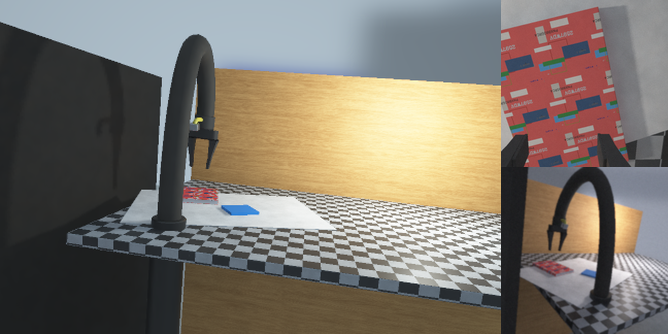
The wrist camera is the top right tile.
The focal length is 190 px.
### Looking from the camera, how much further away is the spot at 666,148 than the spot at 643,123?
The spot at 666,148 is 37 cm farther back.

### Estimate the camera's range to the book at 556,87.
Roughly 23 cm from the viewpoint.

### Guess how far the spot at 567,47 is from the lens.
22 cm or so.

### Which is further off, the spot at 629,104 or the spot at 552,53?
The spot at 629,104 is deeper.

### Judging from the image, how far is the spot at 629,104 from the book at 556,87?
I'd say 10 cm.

### Estimate how far from the lens the spot at 535,88 is.
23 cm from the camera.

